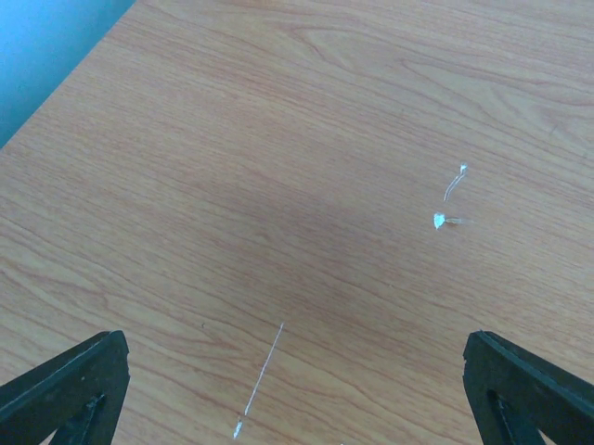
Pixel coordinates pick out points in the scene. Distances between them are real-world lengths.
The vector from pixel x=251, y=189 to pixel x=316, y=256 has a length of 47 mm.
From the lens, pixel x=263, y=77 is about 208 mm away.
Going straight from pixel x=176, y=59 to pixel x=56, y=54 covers 96 mm.
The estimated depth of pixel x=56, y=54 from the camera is 242 mm.
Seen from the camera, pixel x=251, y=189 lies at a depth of 180 mm.
